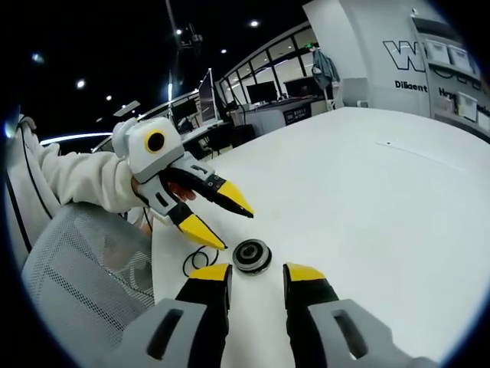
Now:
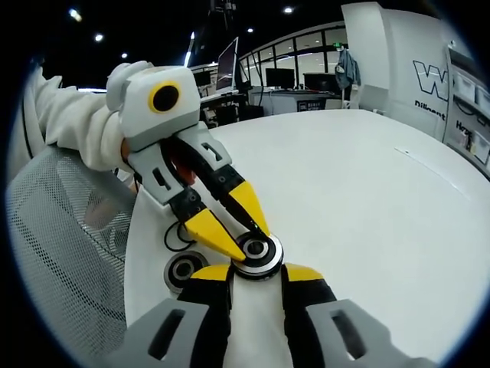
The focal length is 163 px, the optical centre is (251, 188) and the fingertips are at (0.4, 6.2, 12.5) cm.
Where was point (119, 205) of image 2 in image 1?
[136, 245]
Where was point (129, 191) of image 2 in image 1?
[142, 232]
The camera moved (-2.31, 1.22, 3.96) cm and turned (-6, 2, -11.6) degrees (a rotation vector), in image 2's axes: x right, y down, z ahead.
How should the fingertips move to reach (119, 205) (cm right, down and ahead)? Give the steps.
Match in image 1: (136, 245)
Lens distortion: too large to triangulate
Estimated depth ≈ 20.9 cm
Right of the camera ≈ -22.8 cm
Down from the camera ≈ 2.8 cm
Offset = (right, down, depth) - fingertips = (-22.8, 2.8, 20.9) - (0.4, 6.2, 12.5) = (-23.2, -3.4, 8.4) cm
Is that point where the fingertips would close? no
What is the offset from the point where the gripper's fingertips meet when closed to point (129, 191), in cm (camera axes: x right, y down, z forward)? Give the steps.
Match in image 1: (142, 232)
Lens distortion: too large to triangulate
Estimated depth ≈ 24.2 cm
Right of the camera ≈ -22.9 cm
Down from the camera ≈ 0.5 cm
Offset = (right, down, depth) - fingertips = (-22.9, 0.5, 24.2) - (0.4, 6.2, 12.5) = (-23.3, -5.7, 11.7) cm
Is that point where the fingertips would close? no
